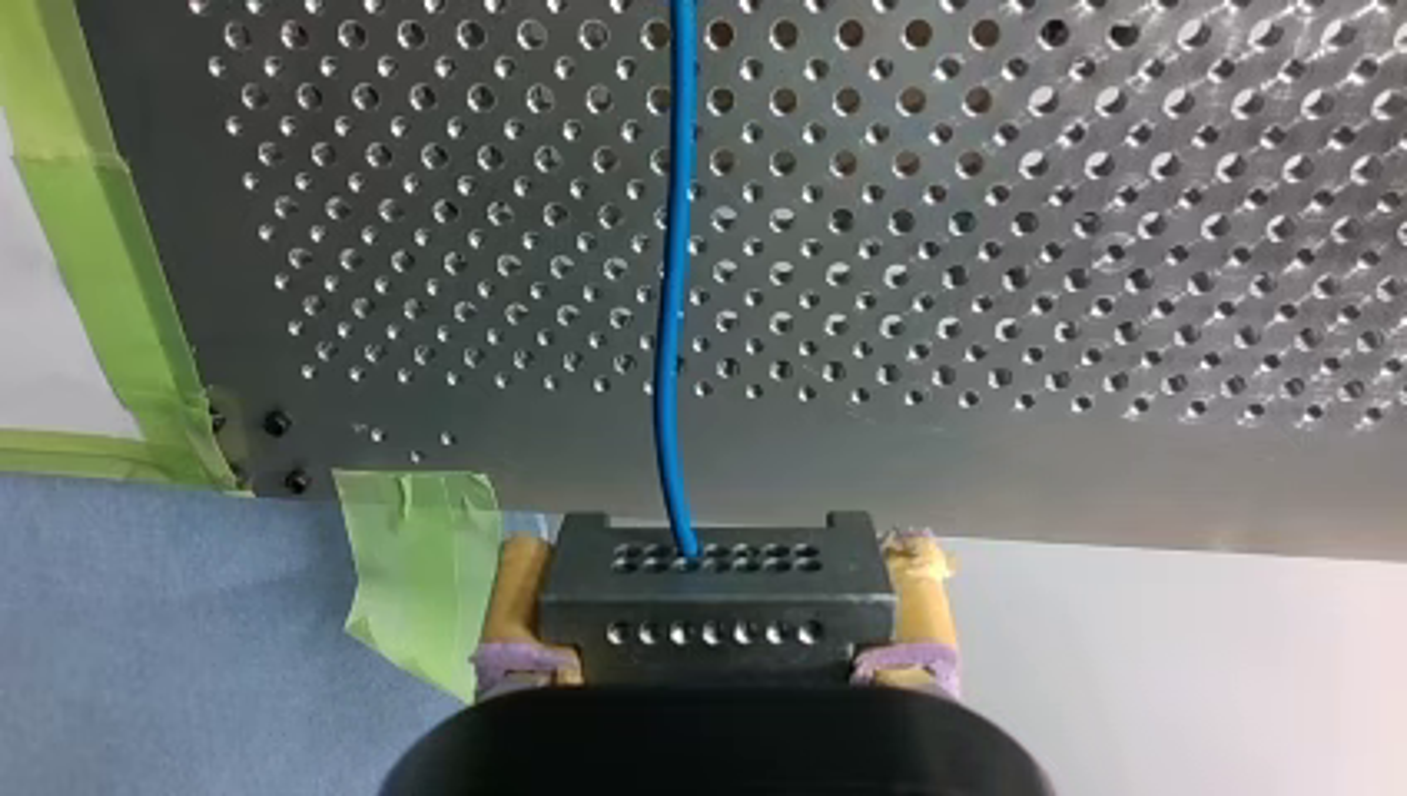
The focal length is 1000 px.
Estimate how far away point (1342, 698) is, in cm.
43.1
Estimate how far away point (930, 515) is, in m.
0.404
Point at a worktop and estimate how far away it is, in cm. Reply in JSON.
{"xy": [1033, 250], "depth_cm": 33.5}
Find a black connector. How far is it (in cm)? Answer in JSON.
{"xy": [715, 582], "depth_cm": 12.1}
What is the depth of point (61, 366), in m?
0.420
